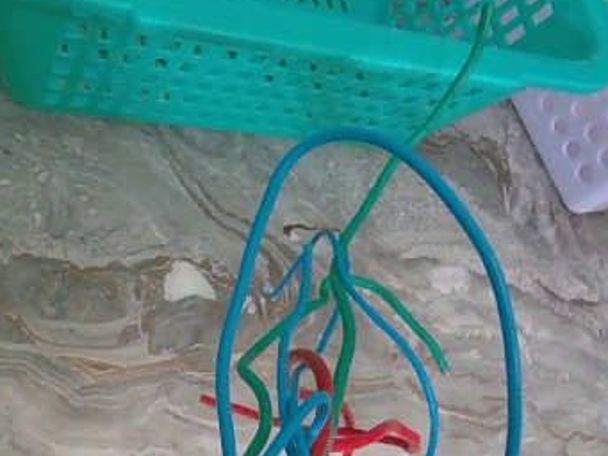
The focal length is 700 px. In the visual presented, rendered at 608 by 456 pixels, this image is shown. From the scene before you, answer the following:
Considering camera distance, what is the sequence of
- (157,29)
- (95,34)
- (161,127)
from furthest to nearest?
(161,127) → (95,34) → (157,29)

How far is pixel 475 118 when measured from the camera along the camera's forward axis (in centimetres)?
40.8

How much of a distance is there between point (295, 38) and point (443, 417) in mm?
177

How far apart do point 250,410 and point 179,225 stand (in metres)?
0.08

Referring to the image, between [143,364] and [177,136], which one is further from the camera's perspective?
[177,136]

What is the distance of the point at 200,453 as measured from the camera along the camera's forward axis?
0.25m

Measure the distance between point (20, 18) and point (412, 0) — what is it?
0.23m

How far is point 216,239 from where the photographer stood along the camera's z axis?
29.7 centimetres

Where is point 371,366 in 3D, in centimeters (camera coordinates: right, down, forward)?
(2.9, 6.0, 30.2)

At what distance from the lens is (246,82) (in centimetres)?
26.8

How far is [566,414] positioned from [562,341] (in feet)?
0.12

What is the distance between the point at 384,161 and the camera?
361 millimetres

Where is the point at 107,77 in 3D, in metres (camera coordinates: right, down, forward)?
(-0.073, -0.055, 0.257)

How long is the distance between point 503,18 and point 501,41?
1.1 cm

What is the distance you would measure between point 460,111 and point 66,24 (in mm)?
175

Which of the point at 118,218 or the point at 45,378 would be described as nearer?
the point at 45,378

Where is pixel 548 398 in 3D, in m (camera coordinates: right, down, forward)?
(0.114, 0.081, 0.338)

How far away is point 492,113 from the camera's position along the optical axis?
417 mm

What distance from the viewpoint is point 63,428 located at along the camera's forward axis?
9.16 inches

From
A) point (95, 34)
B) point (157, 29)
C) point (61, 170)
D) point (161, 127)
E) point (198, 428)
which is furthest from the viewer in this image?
point (161, 127)

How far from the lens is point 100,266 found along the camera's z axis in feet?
0.88

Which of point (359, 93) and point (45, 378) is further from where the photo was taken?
point (359, 93)

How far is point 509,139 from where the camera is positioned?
41.2cm
